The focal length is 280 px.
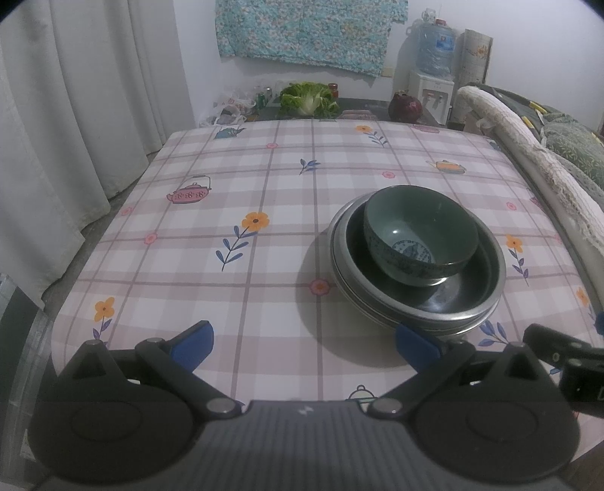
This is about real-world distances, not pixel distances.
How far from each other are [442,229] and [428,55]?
1876mm

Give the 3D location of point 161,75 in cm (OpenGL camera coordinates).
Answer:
(-86.7, 111.3, -129.2)

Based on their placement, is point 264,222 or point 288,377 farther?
point 264,222

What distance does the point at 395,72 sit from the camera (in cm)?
171.9

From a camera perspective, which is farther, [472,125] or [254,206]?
[472,125]

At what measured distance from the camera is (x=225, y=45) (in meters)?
1.627

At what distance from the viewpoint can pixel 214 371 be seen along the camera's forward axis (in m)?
0.234

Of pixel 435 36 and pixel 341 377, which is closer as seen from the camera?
pixel 341 377

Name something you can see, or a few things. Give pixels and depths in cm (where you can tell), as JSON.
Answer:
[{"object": "water dispenser", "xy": [432, 56]}, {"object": "dark green bowl", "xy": [420, 232], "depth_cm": 29.7}, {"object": "table", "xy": [226, 211], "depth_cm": 37.8}, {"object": "cabbage", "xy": [307, 98], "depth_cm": 67.9}]

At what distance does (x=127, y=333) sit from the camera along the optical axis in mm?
253

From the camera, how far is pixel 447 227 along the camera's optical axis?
27.2cm

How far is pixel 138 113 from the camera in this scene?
1.327 meters

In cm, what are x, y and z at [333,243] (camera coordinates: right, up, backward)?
(2.8, 1.4, -26.5)

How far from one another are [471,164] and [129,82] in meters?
1.723

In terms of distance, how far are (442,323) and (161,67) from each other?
73.67 inches

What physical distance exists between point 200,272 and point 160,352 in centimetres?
23.5

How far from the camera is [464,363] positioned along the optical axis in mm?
76

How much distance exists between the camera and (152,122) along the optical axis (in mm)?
1426
